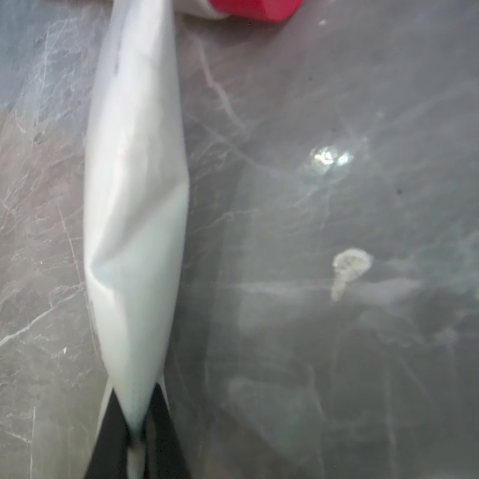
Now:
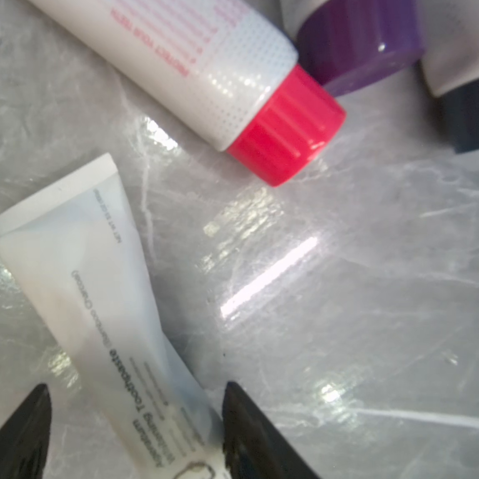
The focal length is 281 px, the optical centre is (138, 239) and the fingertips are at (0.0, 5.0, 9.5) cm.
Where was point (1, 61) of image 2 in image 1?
[83, 64]
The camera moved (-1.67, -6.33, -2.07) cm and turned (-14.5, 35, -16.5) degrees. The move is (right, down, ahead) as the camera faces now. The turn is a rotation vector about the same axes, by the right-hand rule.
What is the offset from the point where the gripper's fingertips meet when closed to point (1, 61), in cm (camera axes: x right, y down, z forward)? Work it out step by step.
Match in image 1: (83, 64)
Lens distortion: small
With the camera's turn undone = (83, 64) rotated by (14.5, -35, 16.5) degrees = (-87, -211)
Disparity in y = -211 - 61 = -272 px
Pixels from centre = -211 - 239 = -450 px
Depth = (focal length · move down - pixels from centre · move ahead) / disparity = (281 · (-6.33) - (-450) · (-2.07)) / (-272) = (-1778.73 - 931.5) / (-272) = -2710.23 / (-272) = 10.0 cm
Right of the camera ≈ -4.9 cm
Down from the camera ≈ -5.9 cm
Offset = (right, down, depth) - fingertips = (-4.9, -5.9, 10.0) - (0.0, 5.0, 9.5) = (-4.9, -10.9, 0.5) cm
Between the fingers? no
